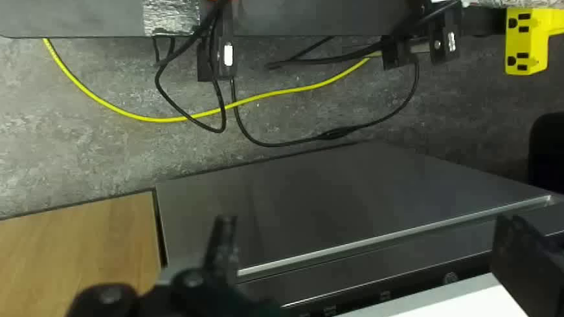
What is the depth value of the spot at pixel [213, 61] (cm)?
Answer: The camera is 44.1 centimetres from the spot at pixel [213, 61].
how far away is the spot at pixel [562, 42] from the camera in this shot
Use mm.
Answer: Somewhere near 1532 millimetres.
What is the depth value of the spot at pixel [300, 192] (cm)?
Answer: About 92.5 centimetres from the camera.
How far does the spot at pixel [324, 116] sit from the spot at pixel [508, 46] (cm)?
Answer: Straight line: 84.8 centimetres.
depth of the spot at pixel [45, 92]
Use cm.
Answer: It's roughly 114.8 centimetres from the lens.
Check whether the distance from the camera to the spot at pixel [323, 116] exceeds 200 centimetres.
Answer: no
